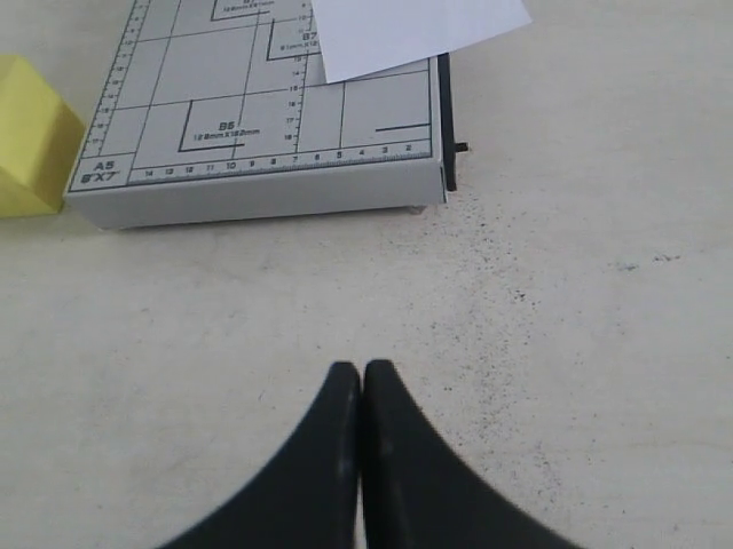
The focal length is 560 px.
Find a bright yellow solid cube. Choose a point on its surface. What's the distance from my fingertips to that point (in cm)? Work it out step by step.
Where the fingertips would meet: at (361, 401), depth ≈ 12.0 cm
Bright yellow solid cube: at (41, 134), depth ≈ 30.4 cm
Forward = object depth − fingertip depth = 30.4 − 12.0 = 18.4 cm
Right of the fingertips ≈ -17.1 cm
Down from the fingertips ≈ -9.4 cm
Total distance = √(forward² + right² + down²) = √(18.4² + (-17.1)² + (-9.4)²) = 26.8 cm
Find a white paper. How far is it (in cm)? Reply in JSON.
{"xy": [368, 37], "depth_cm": 28.0}
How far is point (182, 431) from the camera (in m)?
0.238
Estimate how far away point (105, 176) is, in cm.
26.8
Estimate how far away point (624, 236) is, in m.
0.240
